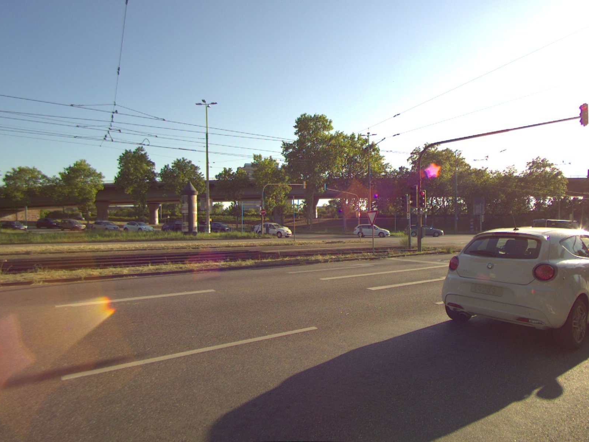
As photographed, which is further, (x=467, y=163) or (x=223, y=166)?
(x=467, y=163)

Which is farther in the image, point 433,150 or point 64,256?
point 433,150

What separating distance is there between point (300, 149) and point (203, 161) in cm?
1805

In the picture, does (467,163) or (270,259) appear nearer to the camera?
(270,259)

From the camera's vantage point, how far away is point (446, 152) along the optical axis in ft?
246

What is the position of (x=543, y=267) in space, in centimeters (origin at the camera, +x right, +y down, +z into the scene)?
(307, 55, 441)

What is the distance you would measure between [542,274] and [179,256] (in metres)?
13.5

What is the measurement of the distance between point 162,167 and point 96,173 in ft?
53.7

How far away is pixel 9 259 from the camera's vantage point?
14.7 meters

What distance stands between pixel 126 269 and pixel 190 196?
25.6 metres

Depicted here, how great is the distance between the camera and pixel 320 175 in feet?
184

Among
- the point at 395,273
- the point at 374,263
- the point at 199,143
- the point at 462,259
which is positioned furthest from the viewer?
the point at 199,143

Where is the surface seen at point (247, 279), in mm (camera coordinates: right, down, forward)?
(-1198, 1440, 9295)

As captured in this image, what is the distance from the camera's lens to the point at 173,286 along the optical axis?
26.9ft

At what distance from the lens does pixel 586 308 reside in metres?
4.79

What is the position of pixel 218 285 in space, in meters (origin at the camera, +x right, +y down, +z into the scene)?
(-1.75, 1.43, 8.38)

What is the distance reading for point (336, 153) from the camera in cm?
5187

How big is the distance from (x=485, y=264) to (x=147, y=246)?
19769 mm

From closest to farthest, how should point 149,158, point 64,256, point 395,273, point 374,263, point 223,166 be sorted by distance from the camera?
point 395,273
point 374,263
point 64,256
point 223,166
point 149,158

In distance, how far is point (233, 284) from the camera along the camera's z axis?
27.9 feet

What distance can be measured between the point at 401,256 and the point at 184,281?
9724mm

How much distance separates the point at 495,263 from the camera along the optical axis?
4.73 meters

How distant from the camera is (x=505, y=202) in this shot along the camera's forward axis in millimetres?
77049
